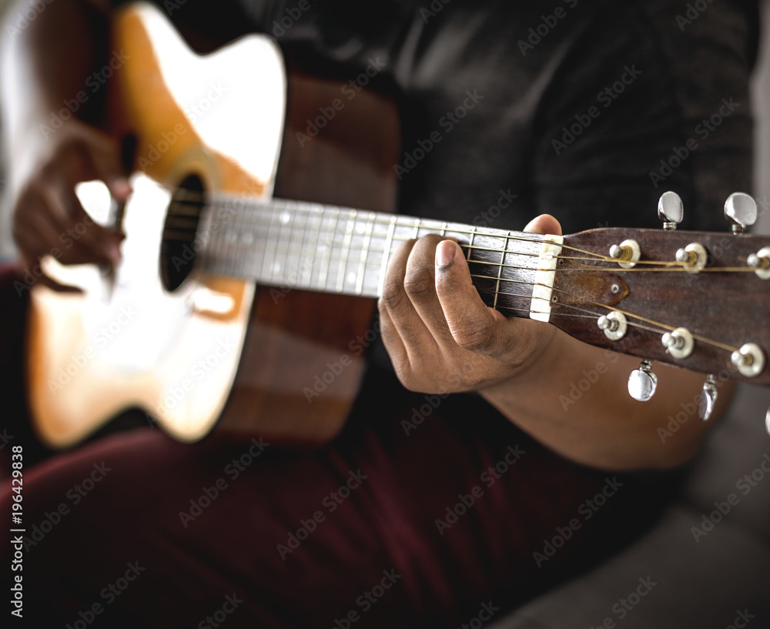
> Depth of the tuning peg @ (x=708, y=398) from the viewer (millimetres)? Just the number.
320
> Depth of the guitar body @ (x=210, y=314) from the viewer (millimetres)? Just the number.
551
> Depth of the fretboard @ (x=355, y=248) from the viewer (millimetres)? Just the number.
451
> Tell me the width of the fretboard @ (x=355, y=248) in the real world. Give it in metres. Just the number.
0.052
